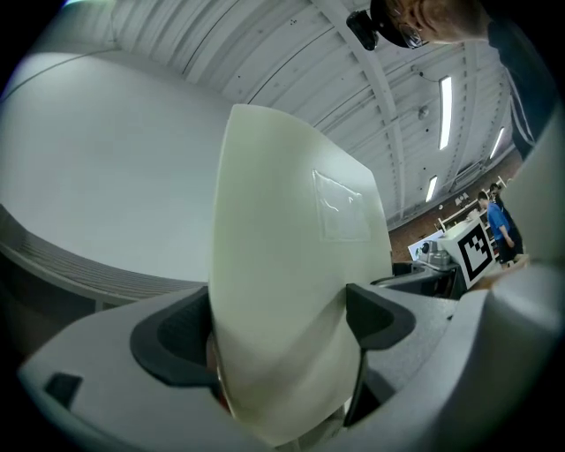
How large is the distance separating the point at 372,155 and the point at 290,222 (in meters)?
2.510

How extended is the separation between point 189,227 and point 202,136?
521mm

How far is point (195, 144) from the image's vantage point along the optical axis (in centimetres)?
51.6

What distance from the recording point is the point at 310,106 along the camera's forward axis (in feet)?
3.811

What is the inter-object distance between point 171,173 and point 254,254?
1.723 feet

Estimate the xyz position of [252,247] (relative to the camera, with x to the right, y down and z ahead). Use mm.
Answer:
(-25, 19, 105)

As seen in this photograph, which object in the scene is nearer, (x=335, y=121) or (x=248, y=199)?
(x=248, y=199)

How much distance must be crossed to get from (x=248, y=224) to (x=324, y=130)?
6.070 ft

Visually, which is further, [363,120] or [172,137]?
[363,120]

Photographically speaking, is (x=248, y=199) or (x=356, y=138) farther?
(x=356, y=138)

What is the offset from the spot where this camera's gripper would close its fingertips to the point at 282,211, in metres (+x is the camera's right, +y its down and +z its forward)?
(-0.009, -0.065, 0.011)

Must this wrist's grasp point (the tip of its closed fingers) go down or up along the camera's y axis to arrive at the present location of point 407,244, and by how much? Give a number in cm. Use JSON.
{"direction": "down", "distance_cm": 67.0}

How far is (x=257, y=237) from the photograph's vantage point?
10.9 cm

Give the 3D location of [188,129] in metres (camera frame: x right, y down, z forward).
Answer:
(-0.483, -0.484, 0.507)

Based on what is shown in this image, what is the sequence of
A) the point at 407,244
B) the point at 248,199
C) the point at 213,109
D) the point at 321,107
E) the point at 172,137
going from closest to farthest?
the point at 248,199 → the point at 172,137 → the point at 213,109 → the point at 321,107 → the point at 407,244

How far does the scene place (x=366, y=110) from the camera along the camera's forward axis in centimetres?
120.0

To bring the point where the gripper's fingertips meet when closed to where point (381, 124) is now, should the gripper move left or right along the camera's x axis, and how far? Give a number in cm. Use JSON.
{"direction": "right", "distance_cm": 136.5}

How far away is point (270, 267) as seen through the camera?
10.8 centimetres

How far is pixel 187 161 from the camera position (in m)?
0.457

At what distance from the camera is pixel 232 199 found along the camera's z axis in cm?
10.6

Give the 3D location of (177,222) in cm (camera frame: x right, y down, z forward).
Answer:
(-34.8, -0.7, 36.8)

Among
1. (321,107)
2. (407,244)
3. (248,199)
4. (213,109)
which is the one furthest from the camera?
(407,244)

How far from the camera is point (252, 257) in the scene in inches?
4.09

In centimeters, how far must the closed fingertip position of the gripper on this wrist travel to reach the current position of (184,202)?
48.3

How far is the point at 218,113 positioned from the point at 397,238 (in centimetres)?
595.3

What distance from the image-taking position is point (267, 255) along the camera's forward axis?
0.109m

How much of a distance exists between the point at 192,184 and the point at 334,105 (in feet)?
5.477
